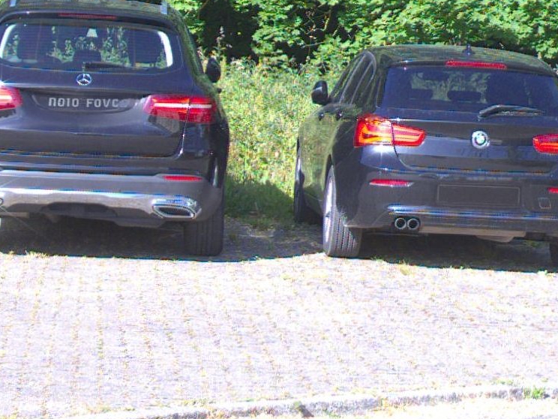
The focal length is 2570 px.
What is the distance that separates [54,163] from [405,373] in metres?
4.51

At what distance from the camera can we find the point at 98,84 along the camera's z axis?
15781mm

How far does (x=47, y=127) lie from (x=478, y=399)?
5.38 m

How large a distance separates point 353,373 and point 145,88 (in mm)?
4484

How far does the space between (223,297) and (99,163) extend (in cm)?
179

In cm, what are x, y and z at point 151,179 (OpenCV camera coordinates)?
(-78, -19, 1580)

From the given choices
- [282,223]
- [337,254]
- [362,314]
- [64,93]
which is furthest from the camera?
[282,223]

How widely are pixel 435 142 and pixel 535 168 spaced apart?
66cm

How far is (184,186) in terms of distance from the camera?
15828 mm

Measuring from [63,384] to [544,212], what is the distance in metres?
5.90

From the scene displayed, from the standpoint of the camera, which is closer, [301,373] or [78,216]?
[301,373]

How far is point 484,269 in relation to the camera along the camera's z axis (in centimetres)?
1649

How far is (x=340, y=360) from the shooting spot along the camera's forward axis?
39.7 ft

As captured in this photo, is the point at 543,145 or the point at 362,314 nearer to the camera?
the point at 362,314

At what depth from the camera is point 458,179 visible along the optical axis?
1611 centimetres

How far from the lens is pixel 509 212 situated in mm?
16200

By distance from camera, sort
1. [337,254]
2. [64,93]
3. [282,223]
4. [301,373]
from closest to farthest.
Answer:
[301,373]
[64,93]
[337,254]
[282,223]

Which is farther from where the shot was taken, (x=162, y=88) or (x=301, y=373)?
(x=162, y=88)

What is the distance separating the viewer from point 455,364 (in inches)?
480

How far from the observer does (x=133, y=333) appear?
1281 centimetres

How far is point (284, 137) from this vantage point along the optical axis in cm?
2161

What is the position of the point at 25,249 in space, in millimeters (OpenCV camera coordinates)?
(-1596, 250, 16280)

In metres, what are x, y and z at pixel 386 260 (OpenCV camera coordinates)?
(0.70, 0.33, 16.60)
